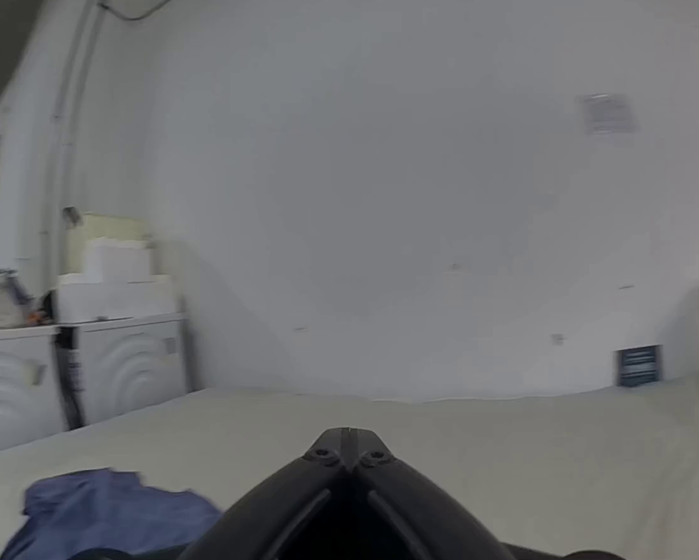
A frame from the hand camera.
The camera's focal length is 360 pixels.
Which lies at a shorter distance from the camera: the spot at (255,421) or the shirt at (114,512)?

The shirt at (114,512).

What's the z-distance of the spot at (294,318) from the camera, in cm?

~146.1 centimeters.

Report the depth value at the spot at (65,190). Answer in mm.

~1728 millimeters.

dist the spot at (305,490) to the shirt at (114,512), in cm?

~69.9 centimeters.

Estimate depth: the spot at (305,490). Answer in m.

~0.074 meters.

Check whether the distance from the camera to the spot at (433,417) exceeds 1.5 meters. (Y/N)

N.

